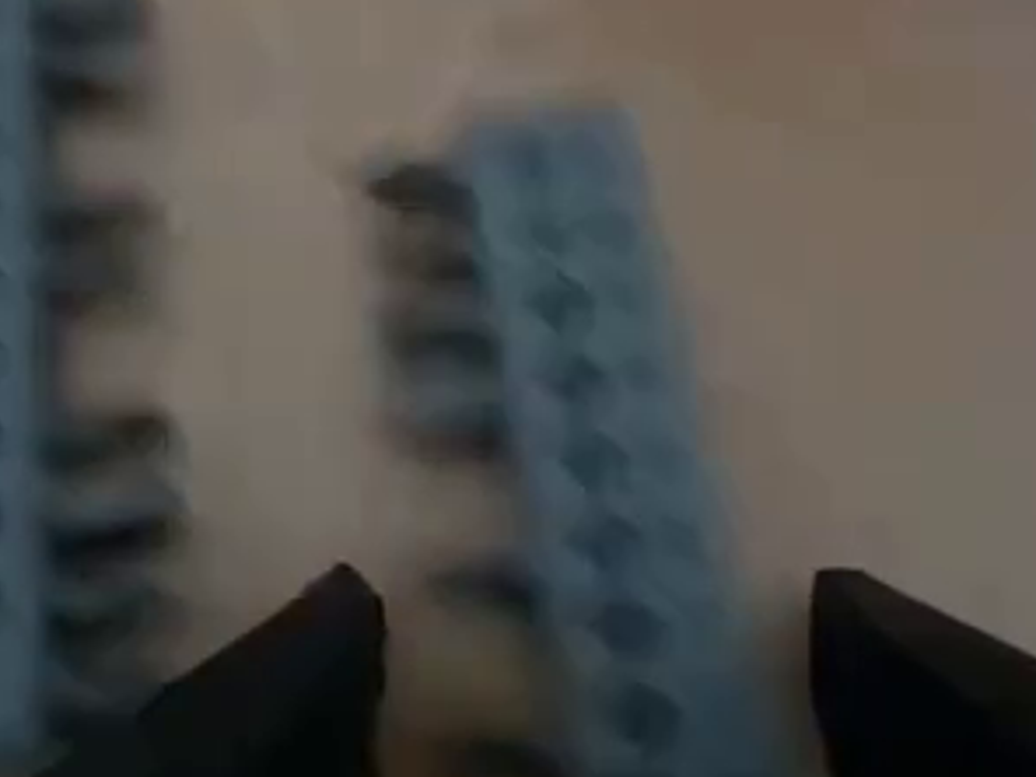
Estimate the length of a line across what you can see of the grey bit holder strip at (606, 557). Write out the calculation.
Physical size ≈ 2.5 cm
Opposite edges: (468, 591), (723, 530)
Apparent size = √((723 - 468)² + (591 - 530)²) = 262 px
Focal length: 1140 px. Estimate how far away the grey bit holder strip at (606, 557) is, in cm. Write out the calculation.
Depth = focal length · physical size / apparent size = 1140 · 2.5 / 262 = 10.9 cm
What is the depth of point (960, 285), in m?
0.118
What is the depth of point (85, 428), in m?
0.111
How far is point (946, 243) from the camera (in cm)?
11.9
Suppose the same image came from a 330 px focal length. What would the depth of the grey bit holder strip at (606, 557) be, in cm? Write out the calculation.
Depth = focal length · physical size / apparent size = 330 · 2.5 / 262 = 3.1 cm
